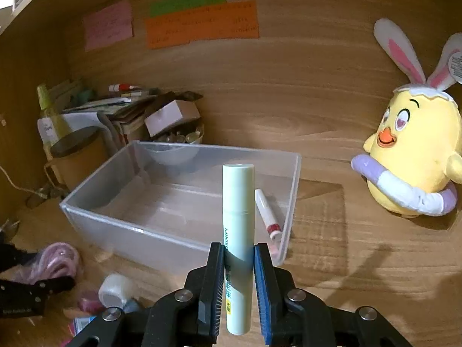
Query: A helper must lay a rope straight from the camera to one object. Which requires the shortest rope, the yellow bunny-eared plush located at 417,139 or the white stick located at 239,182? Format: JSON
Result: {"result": "the white stick"}
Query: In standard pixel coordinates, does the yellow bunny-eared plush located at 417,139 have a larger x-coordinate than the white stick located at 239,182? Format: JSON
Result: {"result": "yes"}
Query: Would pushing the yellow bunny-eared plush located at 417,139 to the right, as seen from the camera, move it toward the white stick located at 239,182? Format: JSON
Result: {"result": "no"}
